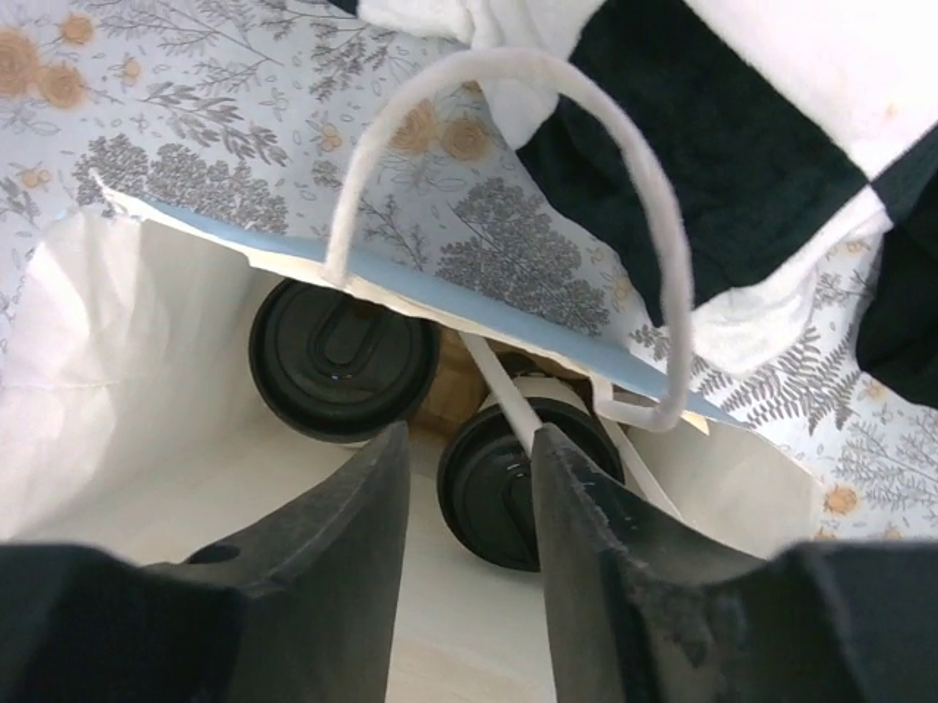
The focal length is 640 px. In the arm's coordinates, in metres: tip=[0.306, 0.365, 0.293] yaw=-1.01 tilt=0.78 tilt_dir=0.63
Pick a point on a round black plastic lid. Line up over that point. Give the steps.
Round black plastic lid: pixel (345, 355)
Spot straight below the gripper: (504, 345)
Error right in the picture ≈ -0.070 m
Error up in the picture ≈ 0.007 m
Picture right, in the arm's axes = (cos(yaw), sin(yaw)) = (cos(-1.01), sin(-1.01)) = (0.532, -0.847)
Picture up, in the arm's axes = (-sin(yaw), cos(yaw)) = (0.847, 0.532)
Move = error right × picture right + error up × picture up = -0.070 × (0.532, -0.847) + 0.007 × (0.847, 0.532) = (-0.031, 0.063) m
New position = tip + move = (0.306, 0.365) + (-0.031, 0.063) = (0.275, 0.428) m
Distance to move = √((-0.031)² + 0.063²) = 0.070 m
Lined up before the move (within 0.02 m)? 0.070 ≥ 0.02, so no
